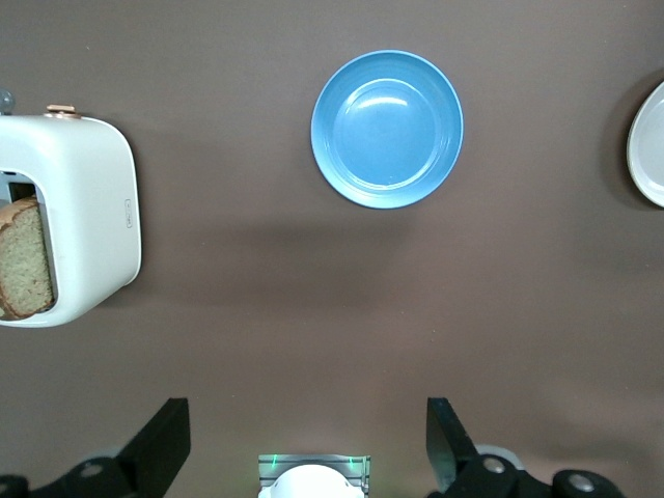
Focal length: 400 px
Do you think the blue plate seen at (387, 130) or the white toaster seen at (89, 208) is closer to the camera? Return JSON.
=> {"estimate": "white toaster"}
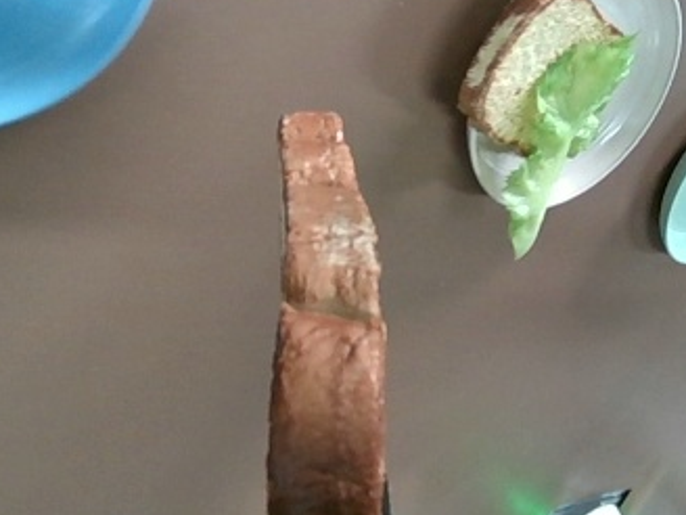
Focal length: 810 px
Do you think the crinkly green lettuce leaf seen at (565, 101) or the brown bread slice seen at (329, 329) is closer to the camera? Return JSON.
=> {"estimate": "brown bread slice"}
